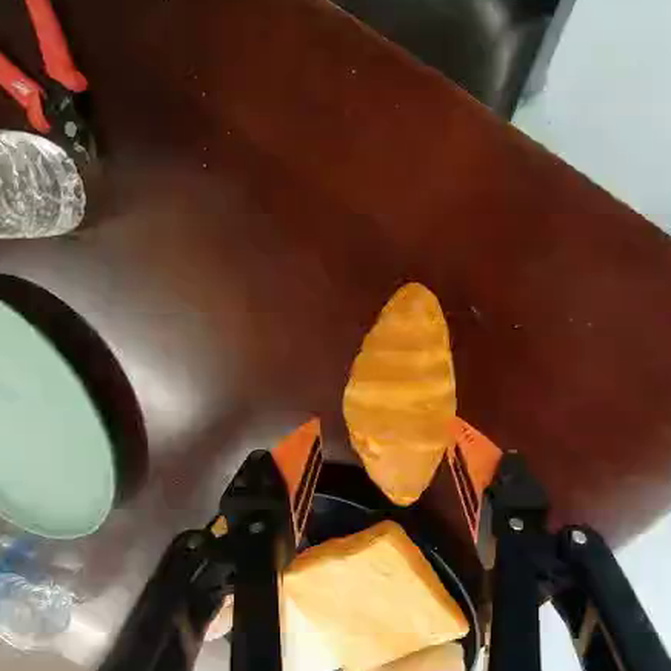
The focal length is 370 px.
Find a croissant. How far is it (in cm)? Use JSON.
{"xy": [402, 385], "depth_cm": 19.7}
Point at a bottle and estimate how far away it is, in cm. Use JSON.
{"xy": [2, 183], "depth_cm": 19.6}
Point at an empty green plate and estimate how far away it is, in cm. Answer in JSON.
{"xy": [8, 410], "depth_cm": 33.3}
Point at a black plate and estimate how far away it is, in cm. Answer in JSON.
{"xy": [453, 582], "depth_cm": 27.1}
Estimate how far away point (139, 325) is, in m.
0.272
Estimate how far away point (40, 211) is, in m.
0.220
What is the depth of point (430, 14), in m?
0.409
